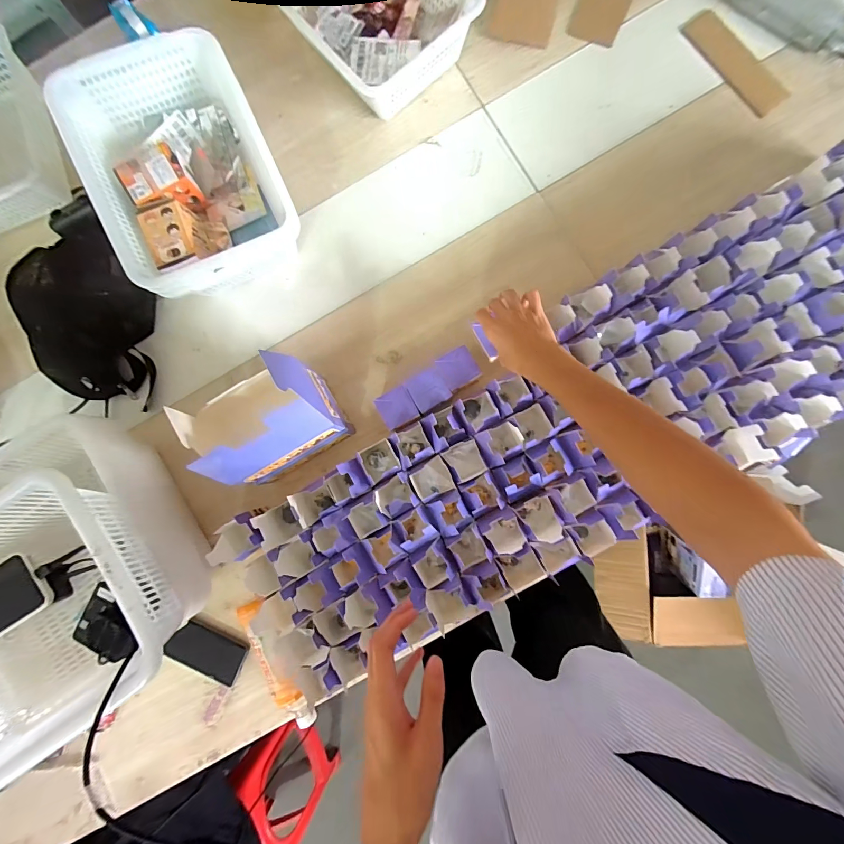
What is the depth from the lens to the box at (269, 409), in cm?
58.8
